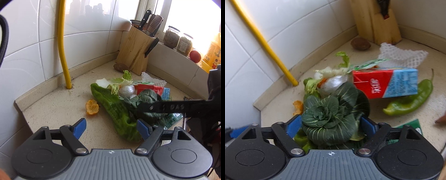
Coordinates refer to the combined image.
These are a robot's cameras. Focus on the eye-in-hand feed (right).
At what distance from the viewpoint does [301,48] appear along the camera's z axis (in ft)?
1.17

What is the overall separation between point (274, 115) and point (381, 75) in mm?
327

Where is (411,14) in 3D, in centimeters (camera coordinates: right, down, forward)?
(22.1, -22.1, 22.5)

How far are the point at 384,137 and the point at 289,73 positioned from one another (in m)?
0.34

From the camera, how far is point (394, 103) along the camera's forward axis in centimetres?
16.4

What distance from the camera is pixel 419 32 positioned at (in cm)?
23.8

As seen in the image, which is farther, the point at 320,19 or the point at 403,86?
the point at 320,19

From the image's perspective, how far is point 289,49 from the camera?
1.099 ft

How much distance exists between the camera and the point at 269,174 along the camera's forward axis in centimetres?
3.5

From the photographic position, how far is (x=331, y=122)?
0.381 ft

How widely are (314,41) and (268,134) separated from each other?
0.35 metres

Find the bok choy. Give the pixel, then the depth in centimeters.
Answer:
[332, 111], 12.4 centimeters

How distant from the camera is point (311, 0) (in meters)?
0.28

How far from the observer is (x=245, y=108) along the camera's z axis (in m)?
0.34

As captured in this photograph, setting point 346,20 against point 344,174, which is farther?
point 346,20

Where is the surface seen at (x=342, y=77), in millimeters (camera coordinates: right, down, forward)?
(13, -24, 212)

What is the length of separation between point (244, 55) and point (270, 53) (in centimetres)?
9.0

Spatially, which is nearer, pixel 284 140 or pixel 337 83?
pixel 284 140
